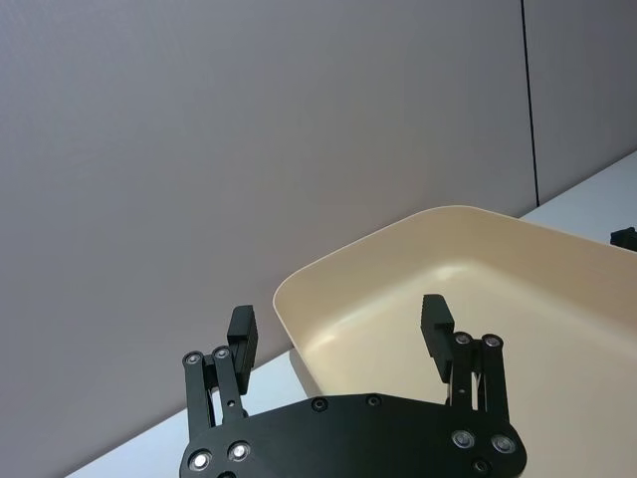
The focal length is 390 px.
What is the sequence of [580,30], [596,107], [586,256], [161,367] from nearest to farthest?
[586,256] → [161,367] → [580,30] → [596,107]

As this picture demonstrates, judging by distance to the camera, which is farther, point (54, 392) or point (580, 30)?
point (580, 30)

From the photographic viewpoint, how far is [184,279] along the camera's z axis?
14.16 inches

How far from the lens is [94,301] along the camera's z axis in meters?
0.328

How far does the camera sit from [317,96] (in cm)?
37.1

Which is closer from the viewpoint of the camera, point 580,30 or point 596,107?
point 580,30

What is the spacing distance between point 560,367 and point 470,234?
0.168 meters

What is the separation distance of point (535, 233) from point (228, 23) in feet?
1.071

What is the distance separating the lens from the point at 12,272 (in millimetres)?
295

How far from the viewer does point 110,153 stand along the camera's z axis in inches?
12.01

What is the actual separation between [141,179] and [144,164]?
1.3 centimetres

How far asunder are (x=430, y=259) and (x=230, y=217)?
240 millimetres

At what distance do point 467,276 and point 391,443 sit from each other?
1.211 ft

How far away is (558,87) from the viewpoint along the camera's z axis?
0.516m

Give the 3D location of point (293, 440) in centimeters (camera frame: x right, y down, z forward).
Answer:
(-0.8, 6.1, 11.4)

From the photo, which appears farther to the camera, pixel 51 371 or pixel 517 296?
pixel 517 296

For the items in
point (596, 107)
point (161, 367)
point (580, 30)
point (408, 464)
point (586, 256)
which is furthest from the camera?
point (596, 107)

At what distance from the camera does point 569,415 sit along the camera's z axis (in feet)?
0.902

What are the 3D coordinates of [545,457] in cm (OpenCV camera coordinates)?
(14.8, 14.7, 25.5)

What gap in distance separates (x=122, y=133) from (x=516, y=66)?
1.464 ft

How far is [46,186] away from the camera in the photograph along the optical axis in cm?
29.1

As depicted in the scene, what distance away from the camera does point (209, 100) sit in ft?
1.076

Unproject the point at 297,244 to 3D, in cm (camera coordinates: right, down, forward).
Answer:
(-2.4, 1.2, 40.5)
